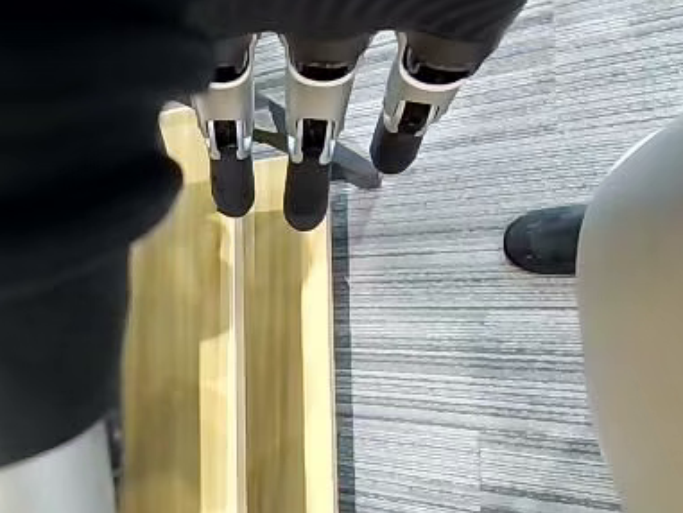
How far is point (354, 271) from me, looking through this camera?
Around 62.8 cm.
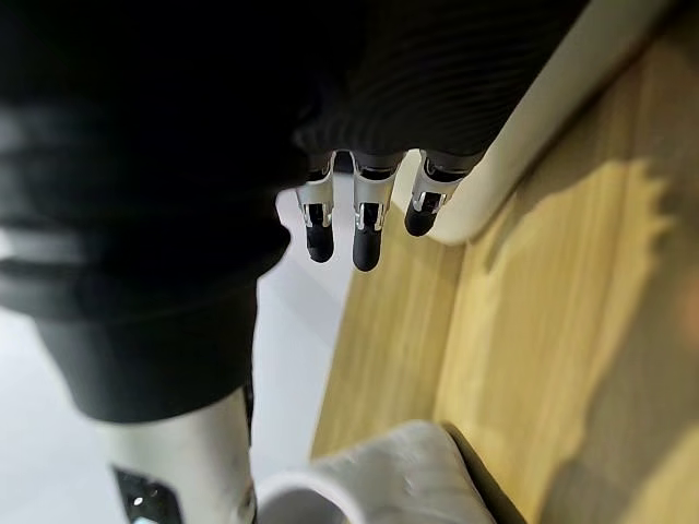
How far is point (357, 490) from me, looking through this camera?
Around 11.4 cm.
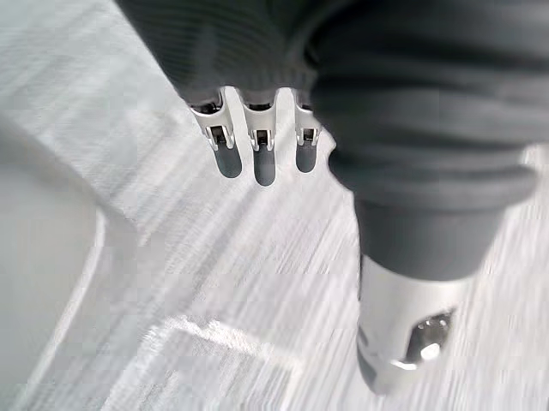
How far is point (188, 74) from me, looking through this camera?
Around 7.7 cm.
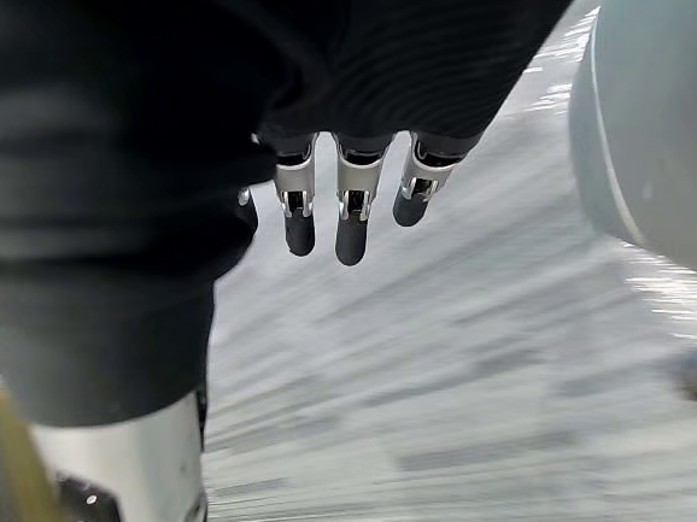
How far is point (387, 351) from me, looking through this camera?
Around 65.0 cm.
